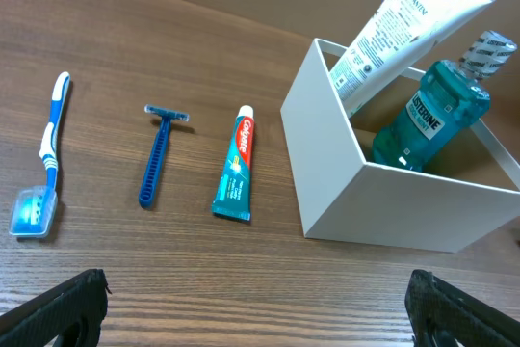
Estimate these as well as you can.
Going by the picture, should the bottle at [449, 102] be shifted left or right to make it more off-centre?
right
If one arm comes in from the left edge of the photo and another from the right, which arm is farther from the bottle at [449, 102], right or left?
left
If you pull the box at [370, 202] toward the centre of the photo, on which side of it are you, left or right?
left
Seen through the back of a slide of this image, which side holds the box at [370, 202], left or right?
left
